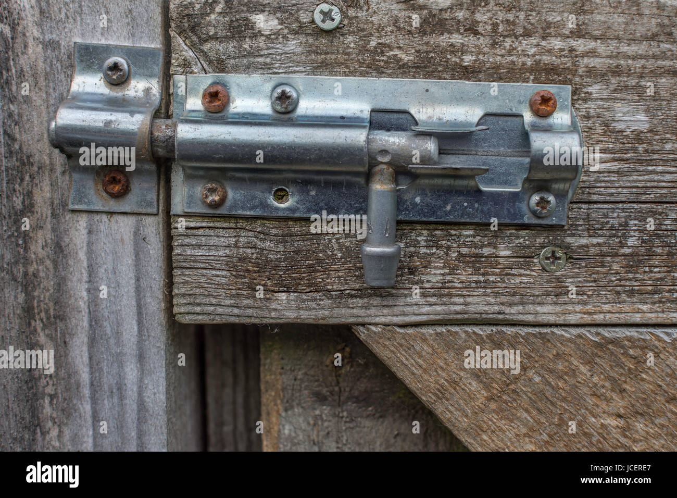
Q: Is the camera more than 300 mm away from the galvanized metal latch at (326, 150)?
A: no
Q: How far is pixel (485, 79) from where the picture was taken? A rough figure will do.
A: 188 mm
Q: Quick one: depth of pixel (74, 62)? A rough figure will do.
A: 187 mm
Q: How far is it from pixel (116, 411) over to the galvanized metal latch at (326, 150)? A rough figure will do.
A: 104 mm
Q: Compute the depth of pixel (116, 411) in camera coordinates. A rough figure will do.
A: 197 mm
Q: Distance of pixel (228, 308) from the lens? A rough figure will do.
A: 195 mm
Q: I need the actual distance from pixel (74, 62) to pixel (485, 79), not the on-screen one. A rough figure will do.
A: 122 mm
